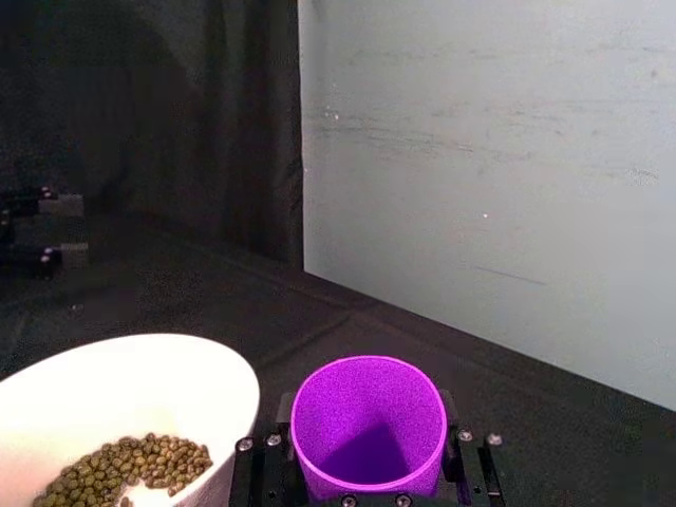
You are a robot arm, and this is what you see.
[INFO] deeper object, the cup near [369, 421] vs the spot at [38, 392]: The spot at [38, 392].
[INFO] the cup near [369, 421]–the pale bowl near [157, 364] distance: 0.145 m.
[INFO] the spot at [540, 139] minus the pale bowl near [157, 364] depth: 0.342 m.
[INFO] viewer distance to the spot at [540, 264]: 0.633 m.
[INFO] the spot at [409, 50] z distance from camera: 0.684 m.
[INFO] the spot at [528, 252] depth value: 0.640 m.
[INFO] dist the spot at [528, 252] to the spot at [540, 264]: 0.024 m.
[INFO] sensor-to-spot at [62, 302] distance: 0.451 m.
